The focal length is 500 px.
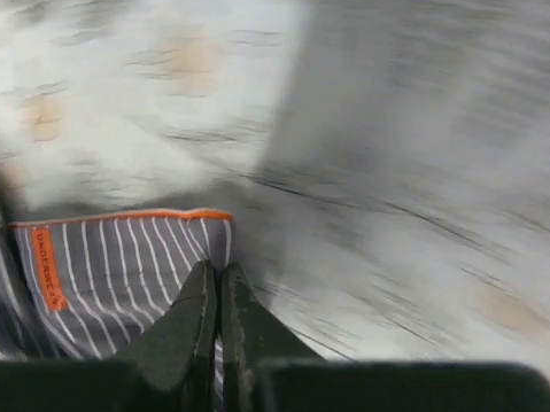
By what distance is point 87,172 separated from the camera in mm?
166

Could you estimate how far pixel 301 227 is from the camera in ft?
0.475

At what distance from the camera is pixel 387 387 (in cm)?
3.4

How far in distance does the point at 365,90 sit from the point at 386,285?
54 millimetres

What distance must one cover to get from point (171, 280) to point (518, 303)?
104 mm

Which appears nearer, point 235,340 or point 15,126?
point 235,340

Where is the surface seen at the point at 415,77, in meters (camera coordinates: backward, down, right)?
(-0.119, -0.030, 0.032)

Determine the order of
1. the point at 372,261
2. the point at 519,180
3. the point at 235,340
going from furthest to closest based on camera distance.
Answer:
the point at 372,261 > the point at 519,180 > the point at 235,340

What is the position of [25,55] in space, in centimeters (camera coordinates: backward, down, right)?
(-15.6, -5.0, -8.2)

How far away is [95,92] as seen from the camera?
0.152 m

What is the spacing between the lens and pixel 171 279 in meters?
0.168

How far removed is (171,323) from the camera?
0.094 m

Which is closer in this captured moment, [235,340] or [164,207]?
[235,340]

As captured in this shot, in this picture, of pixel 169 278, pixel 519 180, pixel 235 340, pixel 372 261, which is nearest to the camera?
pixel 235 340

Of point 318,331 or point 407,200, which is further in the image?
point 318,331

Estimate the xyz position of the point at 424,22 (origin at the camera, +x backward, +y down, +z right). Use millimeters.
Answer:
(-114, -41, 33)

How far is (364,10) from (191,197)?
7.3cm

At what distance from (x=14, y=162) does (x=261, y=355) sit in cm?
14.1

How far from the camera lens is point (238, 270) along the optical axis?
0.135 meters

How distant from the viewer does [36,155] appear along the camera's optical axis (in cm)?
17.1

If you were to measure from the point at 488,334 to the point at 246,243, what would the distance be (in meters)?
0.071

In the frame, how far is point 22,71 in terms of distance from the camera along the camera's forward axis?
0.521 ft
